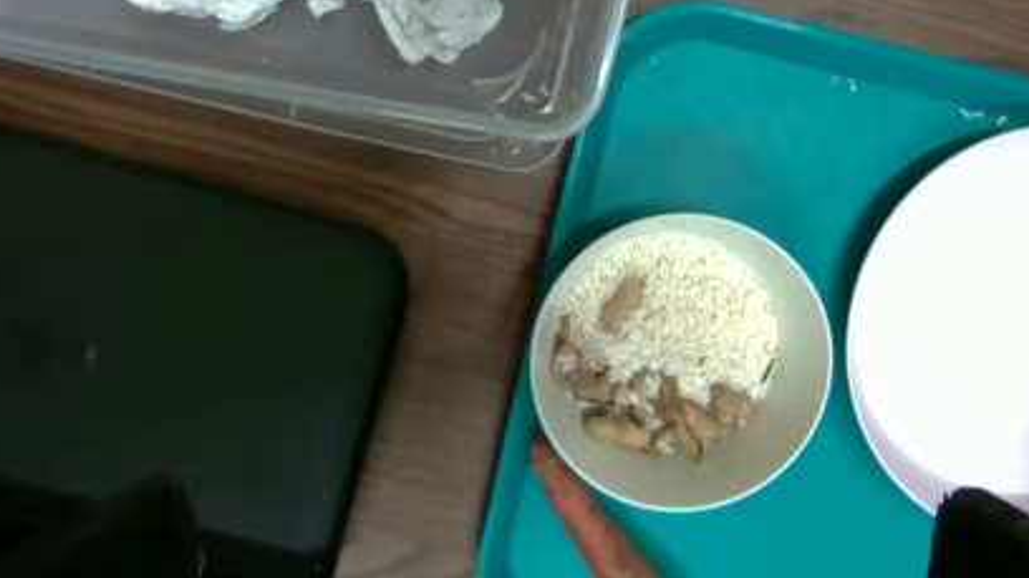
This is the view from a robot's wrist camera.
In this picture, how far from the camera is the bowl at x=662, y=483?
33.9 cm
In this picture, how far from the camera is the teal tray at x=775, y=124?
36.2 cm
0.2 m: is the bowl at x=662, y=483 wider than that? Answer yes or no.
No
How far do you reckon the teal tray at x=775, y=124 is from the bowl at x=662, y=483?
16.2 cm
